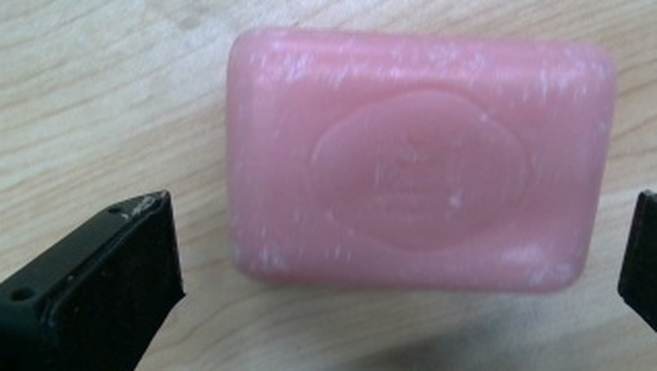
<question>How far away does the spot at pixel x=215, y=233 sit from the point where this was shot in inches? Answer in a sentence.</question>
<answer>The spot at pixel x=215, y=233 appears at a camera distance of 4.8 inches.</answer>
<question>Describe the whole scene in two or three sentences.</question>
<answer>A pink bar of soap with whitish specks and a faint oval mark lies on a light wood-grain surface. Two black gripper jaws are visible, one on the left and one at the right edge, with the soap between them.</answer>
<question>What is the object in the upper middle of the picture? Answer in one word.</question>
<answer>Soap</answer>
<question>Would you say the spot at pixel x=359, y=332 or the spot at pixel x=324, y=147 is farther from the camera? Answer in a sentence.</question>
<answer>Between the spot at pixel x=359, y=332 and the spot at pixel x=324, y=147, the object deeper in the scene is the spot at pixel x=359, y=332.</answer>
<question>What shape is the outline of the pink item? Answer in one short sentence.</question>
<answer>It is a rectangle with rounded corners.</answer>
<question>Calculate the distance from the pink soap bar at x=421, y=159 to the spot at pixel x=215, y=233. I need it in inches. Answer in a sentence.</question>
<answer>A string stretched from the pink soap bar at x=421, y=159 to the spot at pixel x=215, y=233 would measure 2.5 inches.</answer>
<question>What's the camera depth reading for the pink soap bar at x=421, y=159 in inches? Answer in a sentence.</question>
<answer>The range from the camera to the pink soap bar at x=421, y=159 is 3.3 inches.</answer>
